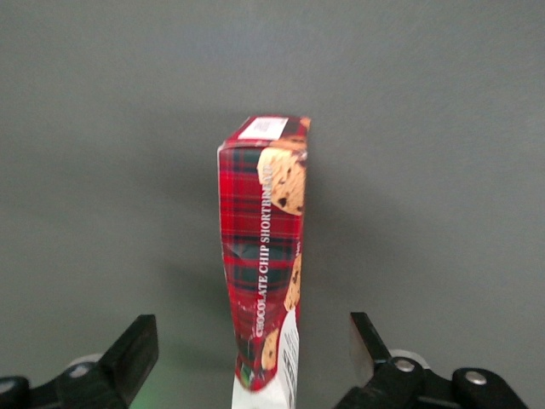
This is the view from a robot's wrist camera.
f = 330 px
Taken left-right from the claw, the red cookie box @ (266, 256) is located 8 millimetres to the right.
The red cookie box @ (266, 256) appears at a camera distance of 166 millimetres.
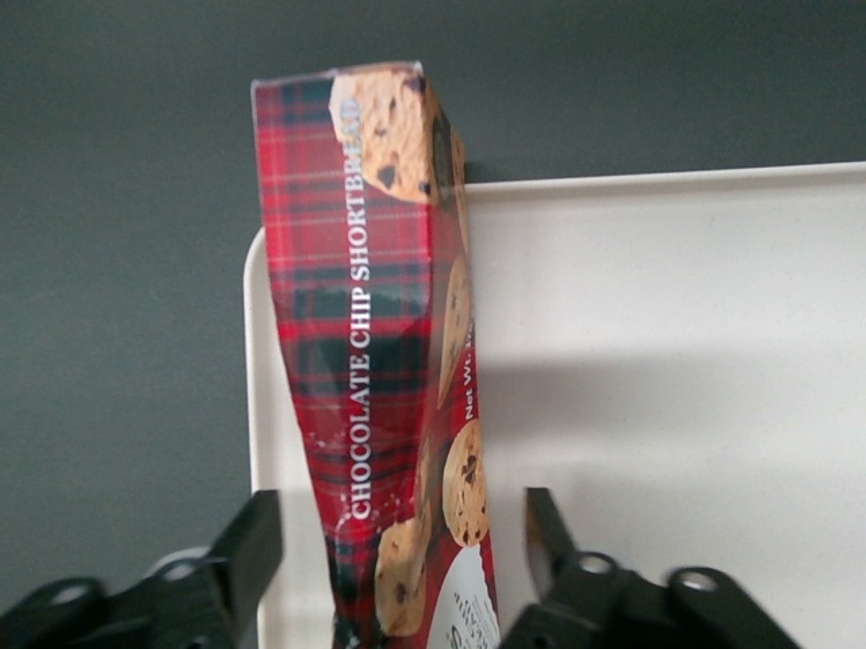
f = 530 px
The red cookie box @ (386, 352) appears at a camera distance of 116 millimetres.
